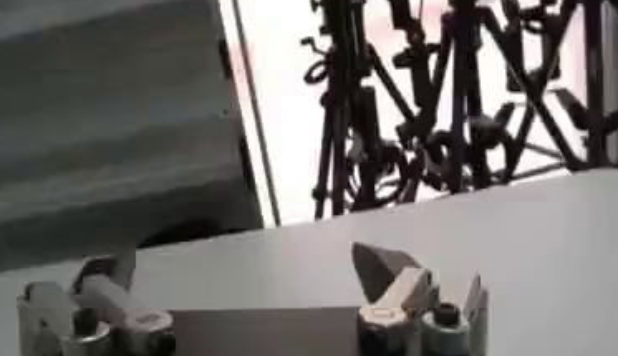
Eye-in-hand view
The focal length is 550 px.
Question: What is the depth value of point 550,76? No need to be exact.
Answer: Approximately 1.4 meters

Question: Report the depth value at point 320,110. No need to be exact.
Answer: Approximately 1.5 meters

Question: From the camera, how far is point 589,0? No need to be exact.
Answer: Approximately 1.2 meters

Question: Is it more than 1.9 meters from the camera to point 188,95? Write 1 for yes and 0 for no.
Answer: 0

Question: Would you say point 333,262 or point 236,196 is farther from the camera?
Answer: Point 236,196

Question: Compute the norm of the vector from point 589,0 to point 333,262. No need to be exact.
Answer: Approximately 1.0 meters

